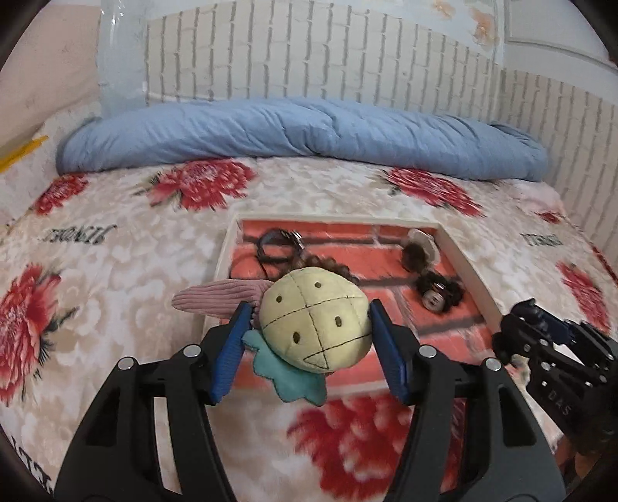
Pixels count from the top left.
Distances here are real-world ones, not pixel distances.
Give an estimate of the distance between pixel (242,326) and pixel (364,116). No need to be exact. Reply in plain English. Straight-line distance, pixel (242,326) to pixel (364,116): 74 cm.
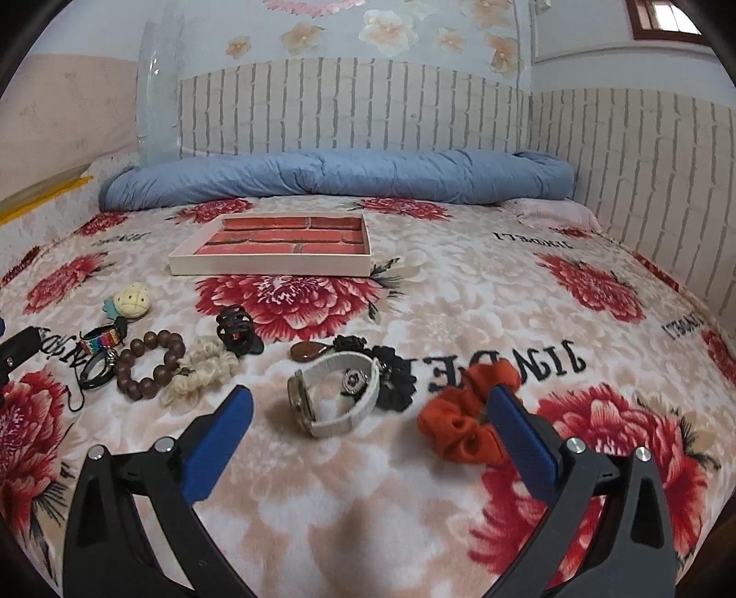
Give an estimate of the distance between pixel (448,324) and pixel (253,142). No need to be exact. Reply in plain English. Straight-line distance, pixel (448,324) to pixel (253,142): 130 cm.
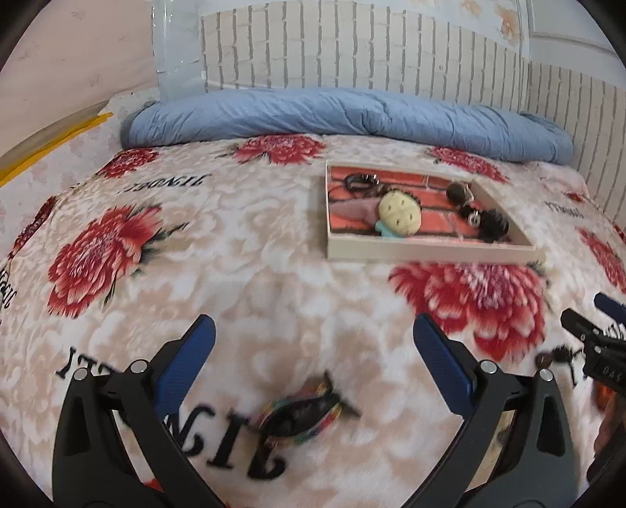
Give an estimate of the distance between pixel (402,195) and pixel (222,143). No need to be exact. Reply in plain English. Straight-line distance, pixel (402,195) to pixel (222,143): 61 cm.
